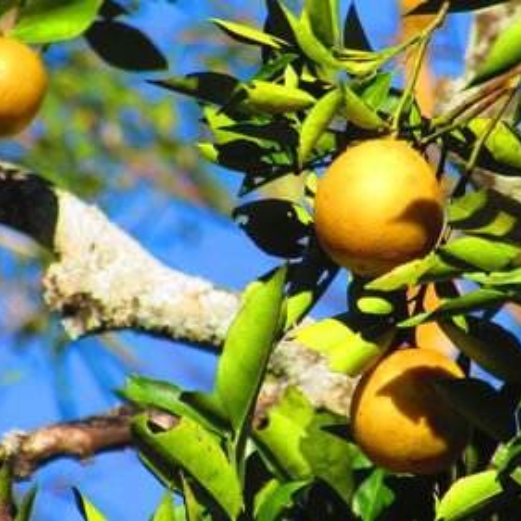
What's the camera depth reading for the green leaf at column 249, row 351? around 97.4 cm
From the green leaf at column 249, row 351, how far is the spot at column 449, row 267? around 11.6 cm
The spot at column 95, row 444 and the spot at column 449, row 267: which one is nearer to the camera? the spot at column 449, row 267
